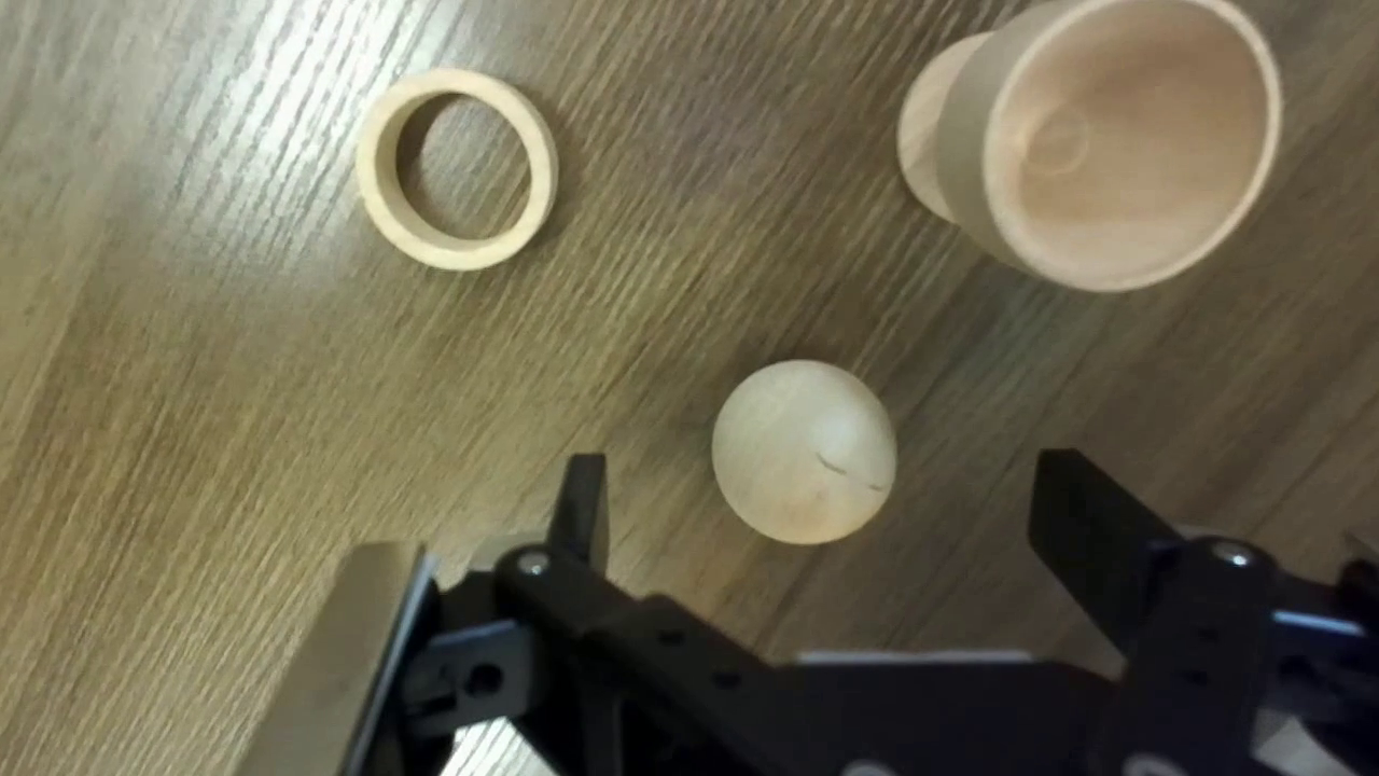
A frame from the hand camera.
Would pushing the wooden sphere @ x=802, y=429 toward the wooden cup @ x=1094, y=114 send it rightward in this image? Answer in JSON. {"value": "yes"}
Suppose the wooden cup was accidentally set down in the wooden sphere's spot. To return it, should it go right or left in this view? Answer in JSON. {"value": "right"}
